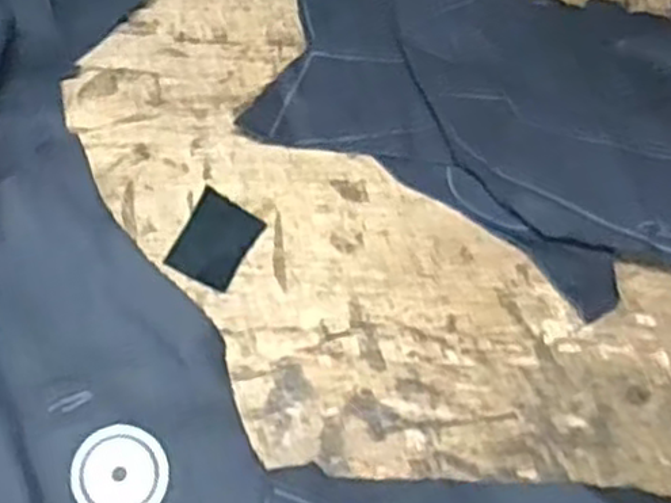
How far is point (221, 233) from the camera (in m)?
0.461
